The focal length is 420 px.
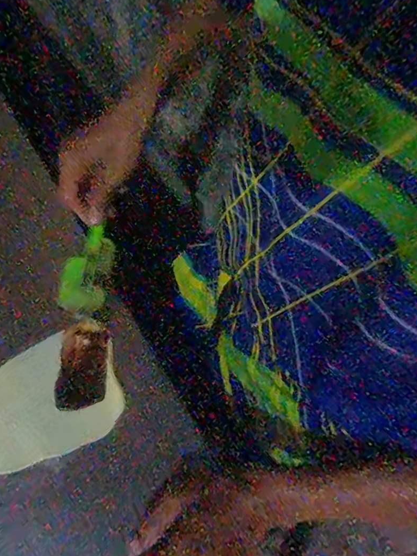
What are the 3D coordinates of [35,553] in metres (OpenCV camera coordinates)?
(-0.148, 0.233, 0.338)

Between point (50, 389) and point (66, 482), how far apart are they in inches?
3.62

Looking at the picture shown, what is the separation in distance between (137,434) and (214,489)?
89 mm

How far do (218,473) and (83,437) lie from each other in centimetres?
13.5

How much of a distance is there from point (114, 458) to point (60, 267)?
20.6 centimetres

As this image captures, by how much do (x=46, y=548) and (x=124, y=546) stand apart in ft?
0.220

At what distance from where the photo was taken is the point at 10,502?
1.163 ft

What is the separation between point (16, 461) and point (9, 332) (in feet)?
0.434

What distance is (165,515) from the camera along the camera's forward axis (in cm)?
35.5

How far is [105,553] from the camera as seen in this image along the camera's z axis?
343 mm

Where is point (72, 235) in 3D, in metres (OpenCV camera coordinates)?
(-0.151, -0.046, 0.443)

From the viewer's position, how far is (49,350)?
1.420ft

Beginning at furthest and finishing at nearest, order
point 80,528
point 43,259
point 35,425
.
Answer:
1. point 43,259
2. point 35,425
3. point 80,528

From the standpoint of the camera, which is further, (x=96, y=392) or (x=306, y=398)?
(x=96, y=392)

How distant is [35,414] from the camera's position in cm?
40.2

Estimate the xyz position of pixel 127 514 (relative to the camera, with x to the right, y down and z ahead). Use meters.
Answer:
(-0.073, 0.207, 0.359)

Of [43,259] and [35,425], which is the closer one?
[35,425]

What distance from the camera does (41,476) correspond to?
0.371 metres

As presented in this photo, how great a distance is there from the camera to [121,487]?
0.372 meters

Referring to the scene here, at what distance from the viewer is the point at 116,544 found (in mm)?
347

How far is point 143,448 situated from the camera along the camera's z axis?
0.391 m

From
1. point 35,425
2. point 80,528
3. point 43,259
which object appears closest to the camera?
point 80,528

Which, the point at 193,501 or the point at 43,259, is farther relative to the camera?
the point at 43,259
